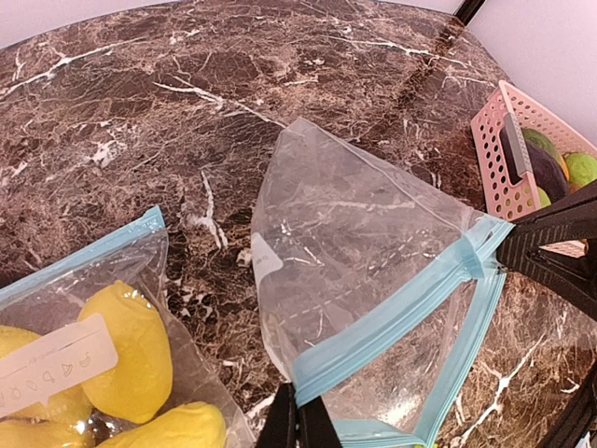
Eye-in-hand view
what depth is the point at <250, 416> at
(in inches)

approx. 7.9in

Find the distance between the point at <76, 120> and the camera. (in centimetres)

approx. 25.3cm

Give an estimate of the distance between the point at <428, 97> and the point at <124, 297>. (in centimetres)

approx. 41.5cm

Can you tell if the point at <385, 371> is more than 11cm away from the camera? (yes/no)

yes

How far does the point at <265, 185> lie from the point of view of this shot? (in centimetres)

approx. 26.8cm

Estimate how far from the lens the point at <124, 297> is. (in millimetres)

approx. 172mm

